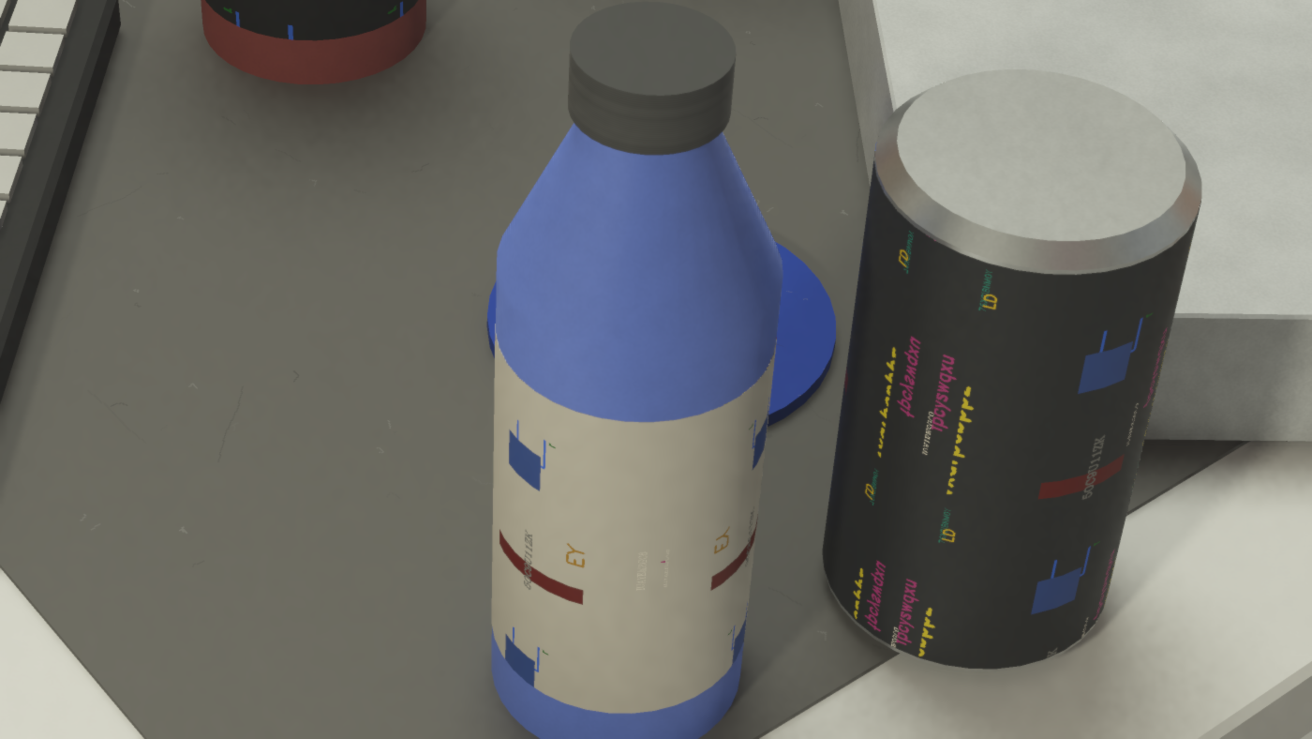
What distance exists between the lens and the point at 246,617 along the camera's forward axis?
1.886ft

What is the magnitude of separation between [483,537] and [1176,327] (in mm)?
171

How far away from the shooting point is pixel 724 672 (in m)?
0.55

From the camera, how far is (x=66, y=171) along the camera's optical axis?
68.1 centimetres

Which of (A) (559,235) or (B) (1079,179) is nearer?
(A) (559,235)

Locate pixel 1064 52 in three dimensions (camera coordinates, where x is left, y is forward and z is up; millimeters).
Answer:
(-110, 690, 85)

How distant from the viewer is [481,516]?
603 mm

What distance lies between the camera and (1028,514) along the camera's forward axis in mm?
536

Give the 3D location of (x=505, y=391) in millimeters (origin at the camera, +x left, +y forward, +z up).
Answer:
(29, 501, -4)

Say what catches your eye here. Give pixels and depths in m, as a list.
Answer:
- can [1003, 363]: 0.510 m

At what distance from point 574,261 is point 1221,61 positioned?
0.922ft

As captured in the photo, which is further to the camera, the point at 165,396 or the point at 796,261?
the point at 796,261

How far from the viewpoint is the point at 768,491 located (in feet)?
2.02

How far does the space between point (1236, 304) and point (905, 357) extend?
0.13 metres

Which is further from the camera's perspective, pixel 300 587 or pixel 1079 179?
pixel 300 587

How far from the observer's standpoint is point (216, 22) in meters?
0.73

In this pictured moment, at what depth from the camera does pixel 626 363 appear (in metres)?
0.48

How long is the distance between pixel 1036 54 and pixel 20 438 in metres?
0.28
